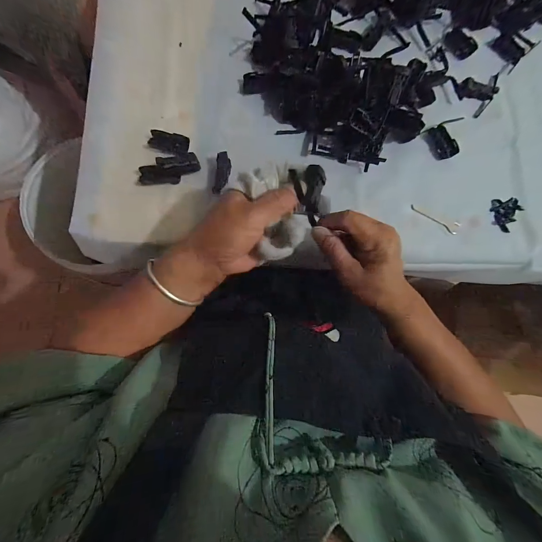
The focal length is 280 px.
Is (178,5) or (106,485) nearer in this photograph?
(106,485)

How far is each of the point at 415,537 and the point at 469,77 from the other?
0.516 meters

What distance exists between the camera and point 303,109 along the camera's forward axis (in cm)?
35.2

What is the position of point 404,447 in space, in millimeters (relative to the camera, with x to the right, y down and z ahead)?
(96, 127, 200)

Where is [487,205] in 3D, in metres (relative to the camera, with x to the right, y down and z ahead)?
(0.287, -0.087, 0.368)

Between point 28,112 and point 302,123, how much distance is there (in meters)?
0.793

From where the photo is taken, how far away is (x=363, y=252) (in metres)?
0.248

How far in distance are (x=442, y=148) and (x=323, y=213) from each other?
8.98 inches

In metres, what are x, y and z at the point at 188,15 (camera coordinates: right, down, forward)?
(-0.109, -0.337, 0.367)

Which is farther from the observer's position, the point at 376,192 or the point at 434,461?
the point at 376,192

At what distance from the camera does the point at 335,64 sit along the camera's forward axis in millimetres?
342

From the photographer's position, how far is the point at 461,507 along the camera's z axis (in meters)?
0.160

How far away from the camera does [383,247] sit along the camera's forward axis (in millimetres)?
247

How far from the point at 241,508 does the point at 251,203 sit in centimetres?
21.0

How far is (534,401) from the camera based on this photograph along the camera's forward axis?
59.2 cm

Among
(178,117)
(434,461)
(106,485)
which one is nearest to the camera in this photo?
(106,485)

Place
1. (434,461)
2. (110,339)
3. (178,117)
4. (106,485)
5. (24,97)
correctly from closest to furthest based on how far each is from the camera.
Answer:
(106,485)
(434,461)
(110,339)
(178,117)
(24,97)

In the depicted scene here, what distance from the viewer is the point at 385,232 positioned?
0.248 metres

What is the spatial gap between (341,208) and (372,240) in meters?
0.121

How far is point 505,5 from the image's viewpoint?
1.349ft

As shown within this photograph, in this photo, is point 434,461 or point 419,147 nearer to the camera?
point 434,461

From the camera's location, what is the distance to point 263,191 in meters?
0.244

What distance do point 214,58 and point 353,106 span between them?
0.642 feet
